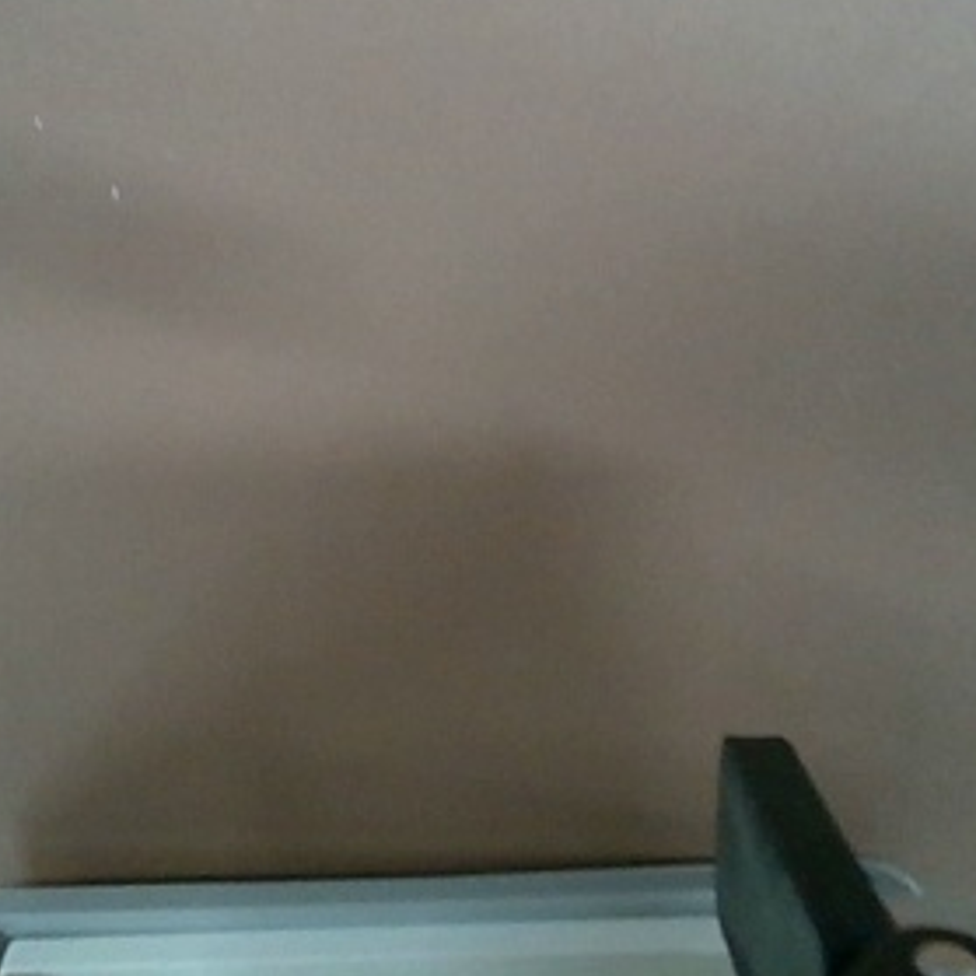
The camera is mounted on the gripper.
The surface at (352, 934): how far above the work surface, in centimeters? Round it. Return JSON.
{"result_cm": 2}
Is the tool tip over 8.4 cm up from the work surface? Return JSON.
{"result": true}
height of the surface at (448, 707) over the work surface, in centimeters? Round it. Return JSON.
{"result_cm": 0}
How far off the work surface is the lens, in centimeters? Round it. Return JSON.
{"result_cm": 33}
